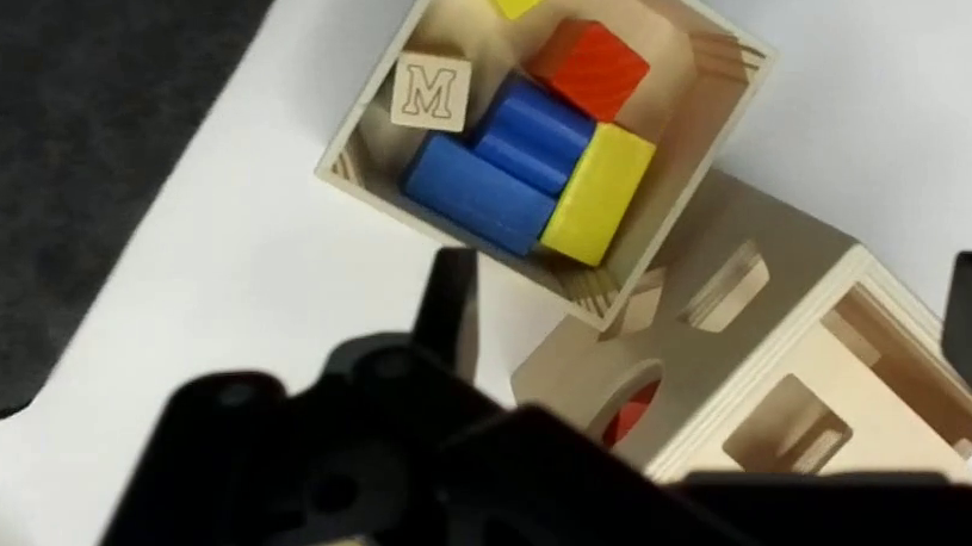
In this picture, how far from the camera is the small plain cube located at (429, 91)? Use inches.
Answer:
14.0 inches
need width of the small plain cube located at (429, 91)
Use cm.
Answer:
3.0 centimetres
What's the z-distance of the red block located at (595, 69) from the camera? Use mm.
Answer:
336 millimetres
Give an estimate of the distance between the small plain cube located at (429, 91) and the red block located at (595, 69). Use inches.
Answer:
2.7 inches
